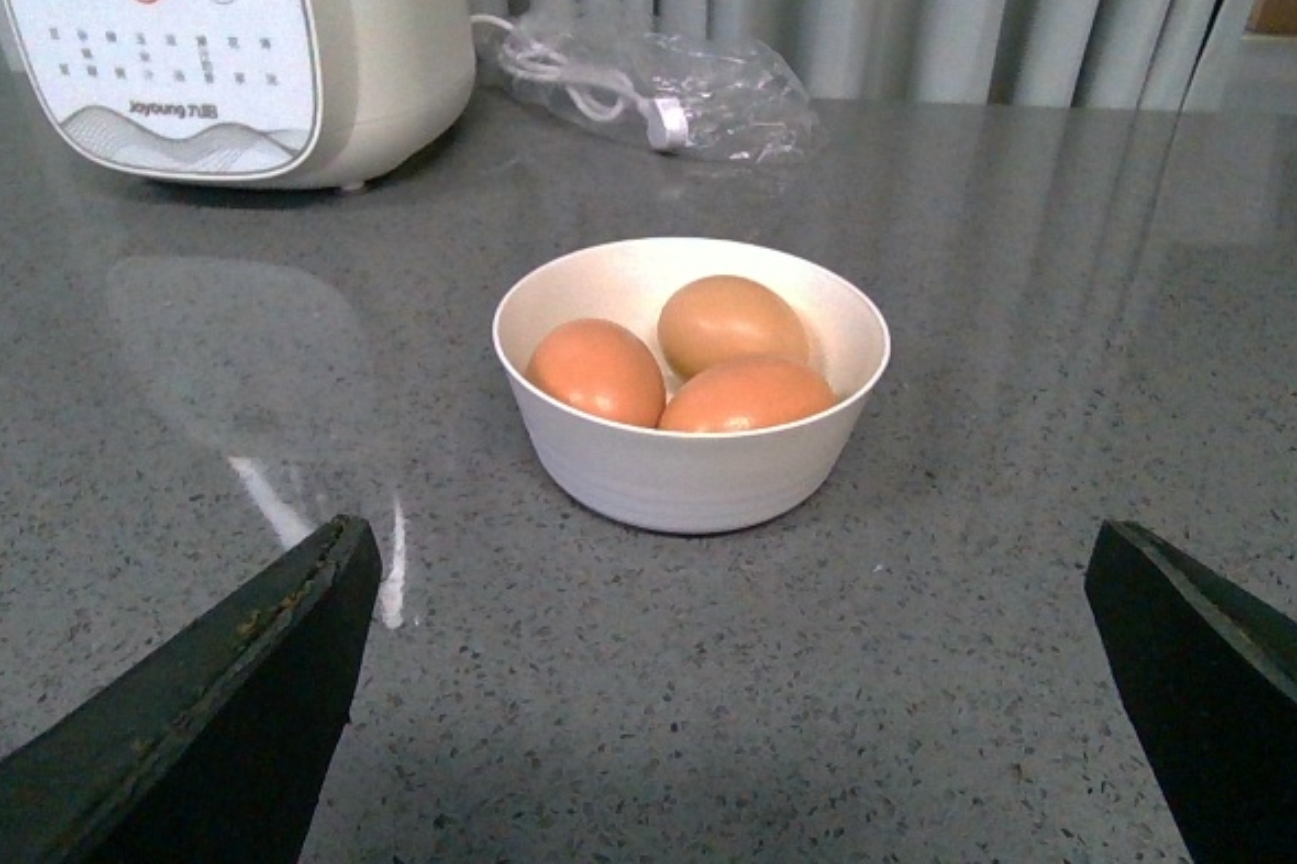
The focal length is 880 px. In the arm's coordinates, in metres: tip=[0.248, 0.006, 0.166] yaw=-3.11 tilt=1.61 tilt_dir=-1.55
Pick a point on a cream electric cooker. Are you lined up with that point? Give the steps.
Cream electric cooker: at (229, 9)
Where the gripper would land, going straight down: below the picture
Gap right in the picture ≈ -0.195 m
Gap up in the picture ≈ 0.339 m
Picture right, in the arm's axes = (cos(yaw), sin(yaw)) = (cos(-3.11), sin(-3.11)) = (-1.000, -0.032)
Picture up, in the arm's axes = (-sin(yaw), cos(yaw)) = (0.032, -1.000)
Move = gap right × picture right + gap up × picture up = -0.195 × (-1.000, -0.032) + 0.339 × (0.032, -1.000) = (0.206, -0.333) m
New position = tip + move = (0.248, 0.006) + (0.206, -0.333) = (0.454, -0.327) m
Distance to move = √(0.206² + (-0.333)²) = 0.392 m
Lined up (within 0.02 m)? 0.392 ≥ 0.02, so no
